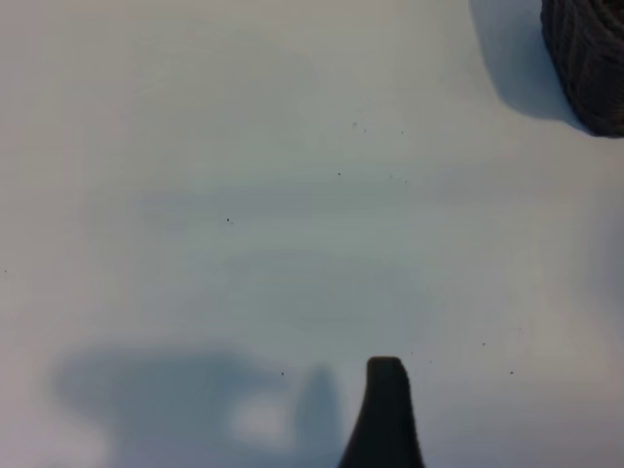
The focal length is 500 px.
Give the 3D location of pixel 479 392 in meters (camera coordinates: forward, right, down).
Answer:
(0.235, 0.075, 0.079)

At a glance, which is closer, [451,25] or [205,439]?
[205,439]

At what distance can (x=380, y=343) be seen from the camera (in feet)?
0.80

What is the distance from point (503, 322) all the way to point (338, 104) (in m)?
0.15

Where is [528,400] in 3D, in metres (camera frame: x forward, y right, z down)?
(0.233, 0.097, 0.082)

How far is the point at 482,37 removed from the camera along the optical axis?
0.32m

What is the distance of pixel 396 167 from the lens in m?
0.28

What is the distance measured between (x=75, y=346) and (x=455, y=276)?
0.634 ft

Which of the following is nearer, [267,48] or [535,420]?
[535,420]

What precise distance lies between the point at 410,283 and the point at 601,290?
9.3cm

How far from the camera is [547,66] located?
303 millimetres

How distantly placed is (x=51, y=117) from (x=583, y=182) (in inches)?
12.16

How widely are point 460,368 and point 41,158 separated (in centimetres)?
25.8

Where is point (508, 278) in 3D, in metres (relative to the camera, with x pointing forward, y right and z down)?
(0.255, 0.096, 0.029)

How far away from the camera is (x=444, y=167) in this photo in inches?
11.03

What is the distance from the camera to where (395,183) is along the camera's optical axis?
277mm

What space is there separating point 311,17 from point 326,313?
193 mm

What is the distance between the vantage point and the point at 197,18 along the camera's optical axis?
32.9cm

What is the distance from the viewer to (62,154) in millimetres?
296

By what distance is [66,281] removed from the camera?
265mm
